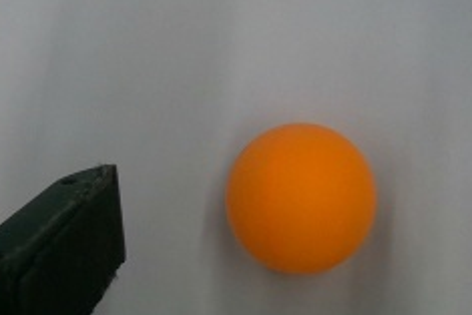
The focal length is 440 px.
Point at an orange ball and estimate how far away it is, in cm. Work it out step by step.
Position in the image: (300, 195)
Edges: (225, 197), (374, 197)
Size in pixels = 374 - 225 = 149 px
Actual size ≈ 3.8 cm
Distance = focal length · actual size / size in pixels = 440 · 3.8 / 149 = 11.2 cm
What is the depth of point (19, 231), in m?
0.066
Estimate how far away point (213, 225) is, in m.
0.141
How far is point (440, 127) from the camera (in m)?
0.142
